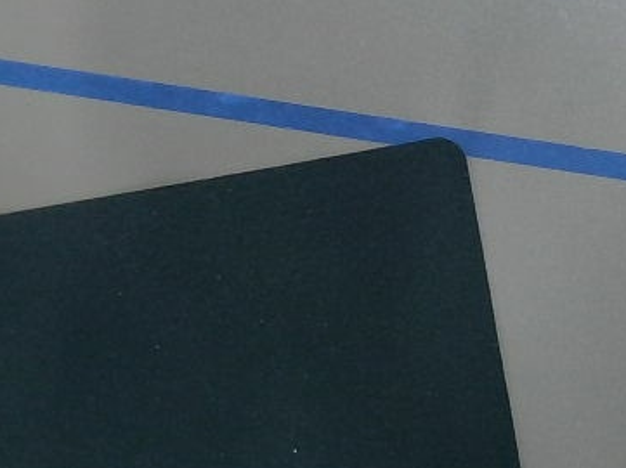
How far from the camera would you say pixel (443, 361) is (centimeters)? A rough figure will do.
About 31 cm.
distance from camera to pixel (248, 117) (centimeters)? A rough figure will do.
About 31 cm.
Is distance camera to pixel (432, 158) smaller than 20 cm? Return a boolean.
False
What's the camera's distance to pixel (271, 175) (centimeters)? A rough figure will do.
About 31 cm.
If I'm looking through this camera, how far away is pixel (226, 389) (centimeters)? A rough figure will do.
About 32 cm.
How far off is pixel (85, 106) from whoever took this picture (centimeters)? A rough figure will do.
About 32 cm.
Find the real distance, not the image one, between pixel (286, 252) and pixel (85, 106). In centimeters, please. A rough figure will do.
About 10 cm.
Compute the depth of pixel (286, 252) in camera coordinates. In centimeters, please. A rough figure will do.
About 31 cm.
